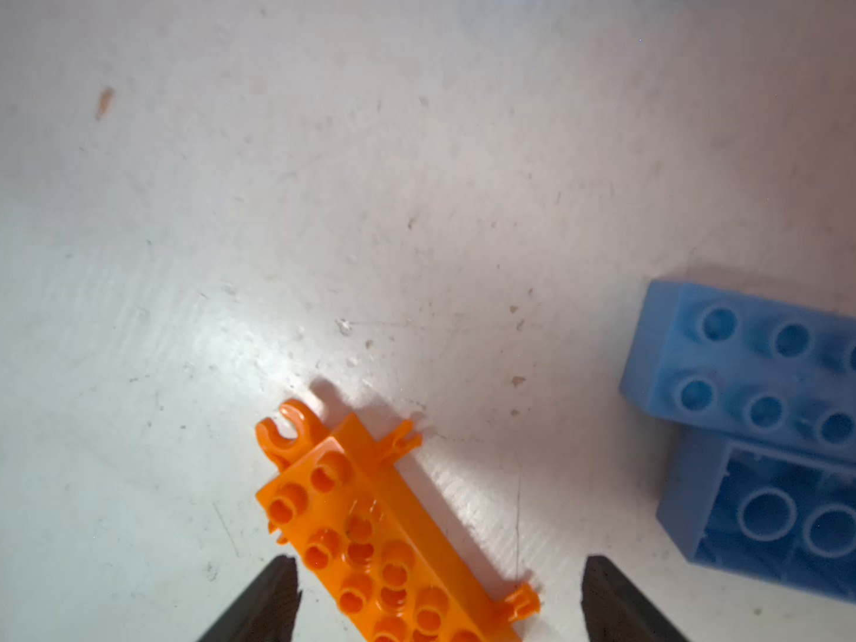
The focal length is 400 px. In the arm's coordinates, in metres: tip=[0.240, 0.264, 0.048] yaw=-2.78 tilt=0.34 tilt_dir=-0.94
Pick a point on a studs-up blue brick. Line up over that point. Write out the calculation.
Studs-up blue brick: pixel (816, 382)
Spot straight below the gripper: (452, 498)
Gap right in the image ≈ 0.093 m
Gap up in the image ≈ 0.043 m
Image right, in the arm's axes = (cos(yaw), sin(yaw)) = (cos(-2.78), sin(-2.78)) = (-0.935, -0.354)
Image up, in the arm's axes = (-sin(yaw), cos(yaw)) = (0.354, -0.935)
Move = gap right × image right + gap up × image up = 0.093 × (-0.935, -0.354) + 0.043 × (0.354, -0.935) = (-0.072, -0.073) m
New position = tip + move = (0.240, 0.264) + (-0.072, -0.073) = (0.168, 0.191) m
Distance to move = √((-0.072)² + (-0.073)²) = 0.103 m
Lined up to begin with (within 0.02 m)? 0.103 ≥ 0.02, so no
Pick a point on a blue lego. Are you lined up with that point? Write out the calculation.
Blue lego: pixel (765, 512)
Spot straight below the gripper: (452, 498)
Gap right in the image ≈ 0.086 m
Gap up in the image ≈ 0.009 m, after correcting for the viewing angle (in raw pixels, the point is below the landing spot)
Image right, in the arm's axes = (cos(yaw), sin(yaw)) = (cos(-2.78), sin(-2.78)) = (-0.935, -0.354)
Image up, in the arm's axes = (-sin(yaw), cos(yaw)) = (0.354, -0.935)
Move = gap right × image right + gap up × image up = 0.086 × (-0.935, -0.354) + 0.009 × (0.354, -0.935) = (-0.077, -0.039) m
New position = tip + move = (0.240, 0.264) + (-0.077, -0.039) = (0.163, 0.225) m
Distance to move = √((-0.077)² + (-0.039)²) = 0.086 m
Lined up (within 0.02 m)? 0.086 ≥ 0.02, so no
